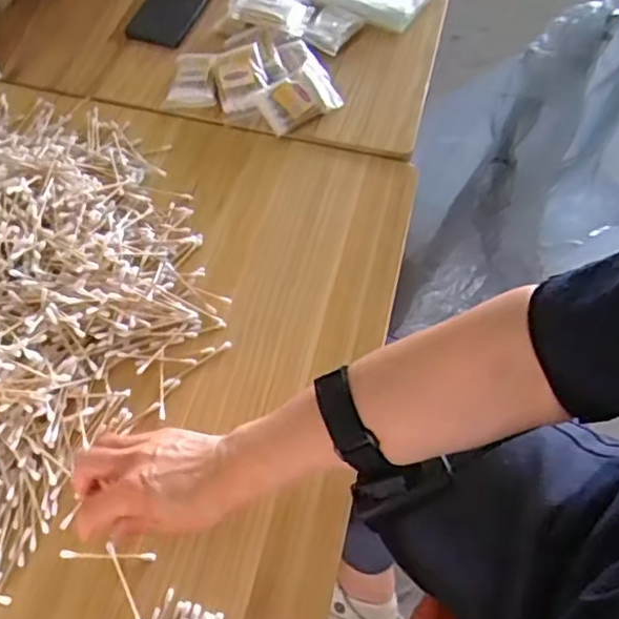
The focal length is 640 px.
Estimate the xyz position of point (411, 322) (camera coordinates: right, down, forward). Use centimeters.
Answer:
(16.7, 2.1, 108.3)

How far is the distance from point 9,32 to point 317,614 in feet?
2.695

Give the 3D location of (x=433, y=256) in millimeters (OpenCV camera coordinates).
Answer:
(191, -82, 1017)

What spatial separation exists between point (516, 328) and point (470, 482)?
200 millimetres

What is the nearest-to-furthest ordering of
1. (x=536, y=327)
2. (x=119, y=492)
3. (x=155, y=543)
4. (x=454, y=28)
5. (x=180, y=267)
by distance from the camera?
1. (x=536, y=327)
2. (x=119, y=492)
3. (x=155, y=543)
4. (x=180, y=267)
5. (x=454, y=28)

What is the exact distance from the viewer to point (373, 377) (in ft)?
1.376

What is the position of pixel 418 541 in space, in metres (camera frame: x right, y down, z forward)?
(0.090, 0.195, 0.547)

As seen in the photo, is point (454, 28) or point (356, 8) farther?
point (454, 28)

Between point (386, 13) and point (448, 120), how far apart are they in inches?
8.25

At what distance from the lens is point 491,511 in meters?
0.522

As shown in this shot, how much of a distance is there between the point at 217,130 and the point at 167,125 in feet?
0.204

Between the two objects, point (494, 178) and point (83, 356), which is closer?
point (83, 356)

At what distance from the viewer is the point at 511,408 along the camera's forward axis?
0.389m

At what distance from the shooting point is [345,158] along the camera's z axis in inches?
29.65

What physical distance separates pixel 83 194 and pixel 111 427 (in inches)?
9.75

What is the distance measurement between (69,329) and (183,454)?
18.4cm

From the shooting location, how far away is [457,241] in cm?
99.0

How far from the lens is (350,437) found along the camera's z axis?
16.74 inches

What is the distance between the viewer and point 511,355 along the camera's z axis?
0.382m

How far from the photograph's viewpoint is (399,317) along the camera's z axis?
109.1 centimetres

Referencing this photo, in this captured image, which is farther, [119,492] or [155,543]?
[155,543]

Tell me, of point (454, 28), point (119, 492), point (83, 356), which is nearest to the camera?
point (119, 492)

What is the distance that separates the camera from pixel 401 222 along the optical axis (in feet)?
2.309
